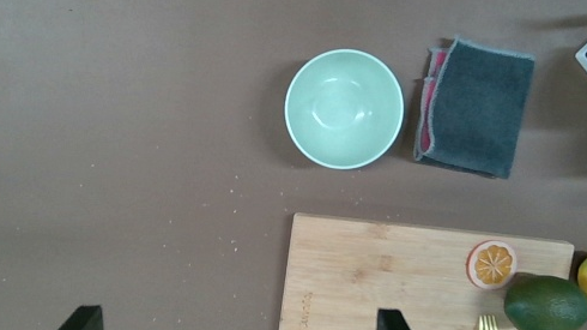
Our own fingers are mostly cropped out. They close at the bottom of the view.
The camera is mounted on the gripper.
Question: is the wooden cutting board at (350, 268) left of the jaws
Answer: Nope.

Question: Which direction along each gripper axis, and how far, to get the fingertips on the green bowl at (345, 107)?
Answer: Right 91 millimeters, up 67 millimeters, forward 349 millimeters.

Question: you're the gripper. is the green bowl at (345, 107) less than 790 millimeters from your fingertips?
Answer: Yep.

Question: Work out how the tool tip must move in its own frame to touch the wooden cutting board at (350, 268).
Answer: Right 100 millimeters, down 115 millimeters, forward 350 millimeters.

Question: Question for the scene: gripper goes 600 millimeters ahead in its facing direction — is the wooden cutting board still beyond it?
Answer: Nope.

